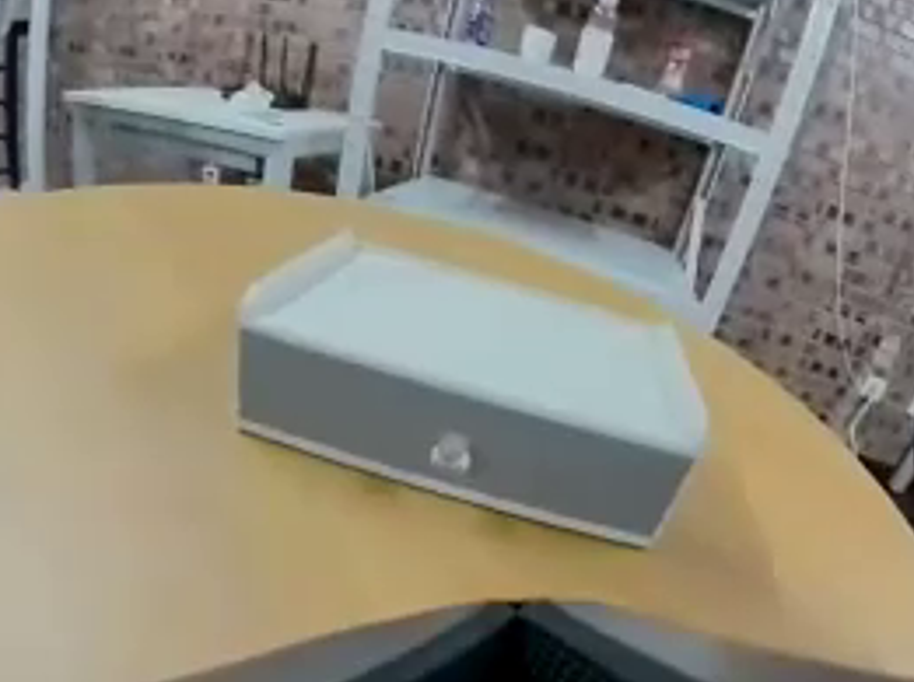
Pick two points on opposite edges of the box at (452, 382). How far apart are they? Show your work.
Real span ~ 24.7 cm
Edge pixels: (239, 323), (701, 451)
Apparent span = sqrt((701 - 239)**2 + (451 - 323)**2) = 479 px
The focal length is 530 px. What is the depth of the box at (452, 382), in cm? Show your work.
Distance from the camera = focal length * real span / apparent span = 530 * 24.7 / 479 = 27.3 cm
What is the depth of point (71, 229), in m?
0.45
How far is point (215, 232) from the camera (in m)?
0.54
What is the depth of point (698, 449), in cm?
26.5
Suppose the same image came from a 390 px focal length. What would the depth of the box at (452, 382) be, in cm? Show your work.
Distance from the camera = focal length * real span / apparent span = 390 * 24.7 / 479 = 20.1 cm
